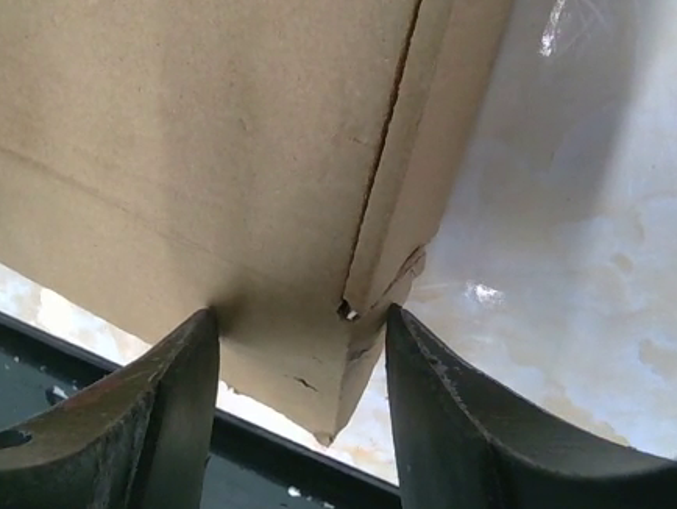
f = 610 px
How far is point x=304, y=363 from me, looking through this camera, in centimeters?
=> 13.9 centimeters.
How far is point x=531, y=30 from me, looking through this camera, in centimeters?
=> 13.6 centimeters.
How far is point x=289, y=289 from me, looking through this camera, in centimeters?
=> 12.8 centimeters.
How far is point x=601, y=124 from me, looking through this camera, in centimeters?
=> 13.7 centimeters.
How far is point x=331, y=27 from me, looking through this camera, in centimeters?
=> 9.9 centimeters.
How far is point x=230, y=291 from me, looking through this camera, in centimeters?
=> 13.7 centimeters.
